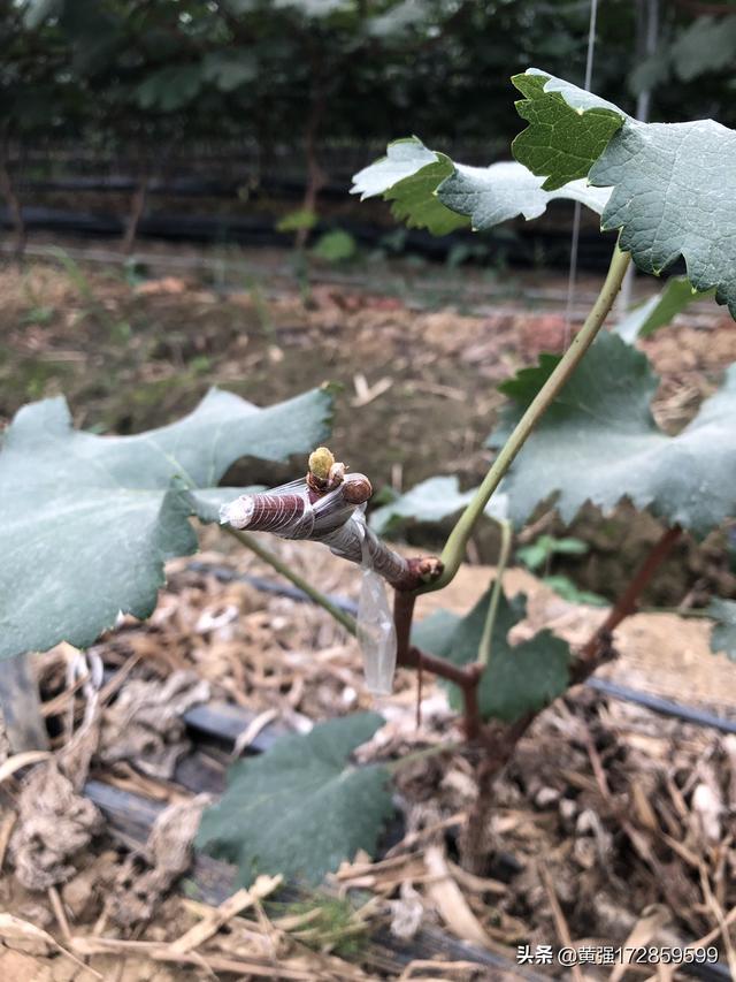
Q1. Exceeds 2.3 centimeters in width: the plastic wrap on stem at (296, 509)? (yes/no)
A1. no

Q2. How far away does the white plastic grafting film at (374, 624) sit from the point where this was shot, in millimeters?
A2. about 276 millimeters

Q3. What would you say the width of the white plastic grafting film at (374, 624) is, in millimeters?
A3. about 9 millimeters

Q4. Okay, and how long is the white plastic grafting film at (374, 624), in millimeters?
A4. about 48 millimeters

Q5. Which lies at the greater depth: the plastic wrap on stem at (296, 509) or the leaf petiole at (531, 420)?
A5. the leaf petiole

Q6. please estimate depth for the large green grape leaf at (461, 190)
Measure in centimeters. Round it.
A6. about 26 centimeters

